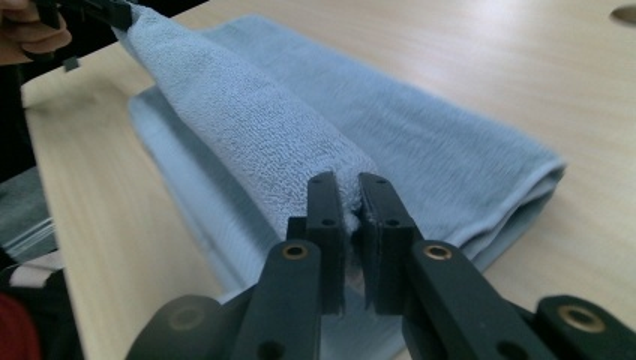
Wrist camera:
Range to the spot at pixel 608,156? No need to be exact. Answer: ~21 centimetres
Is the spot at pixel 417,32 in excess of 60 centimetres from the lens? Answer: no
i need the depth for the spot at pixel 257,111
No need to be exact. Answer: ~18 centimetres
does the camera sit more than 40 centimetres from the spot at pixel 566,152 Answer: no
How far would I have to move to get from the spot at pixel 132,30 to the spot at pixel 560,29 in a straight line? No need to be exact. Answer: ~40 centimetres
What's the range from the camera to the spot at pixel 560,29? No need to be exact. Answer: ~32 centimetres
